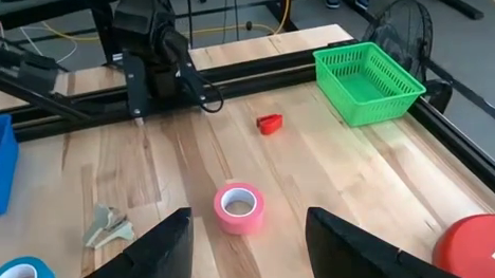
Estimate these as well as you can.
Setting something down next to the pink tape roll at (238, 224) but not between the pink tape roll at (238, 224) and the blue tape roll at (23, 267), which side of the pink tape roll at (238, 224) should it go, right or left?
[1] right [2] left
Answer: 1
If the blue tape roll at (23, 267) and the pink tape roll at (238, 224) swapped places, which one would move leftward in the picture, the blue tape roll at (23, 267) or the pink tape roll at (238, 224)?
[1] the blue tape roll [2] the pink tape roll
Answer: 2
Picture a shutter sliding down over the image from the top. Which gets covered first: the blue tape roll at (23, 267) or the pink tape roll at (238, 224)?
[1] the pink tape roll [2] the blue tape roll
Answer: 1
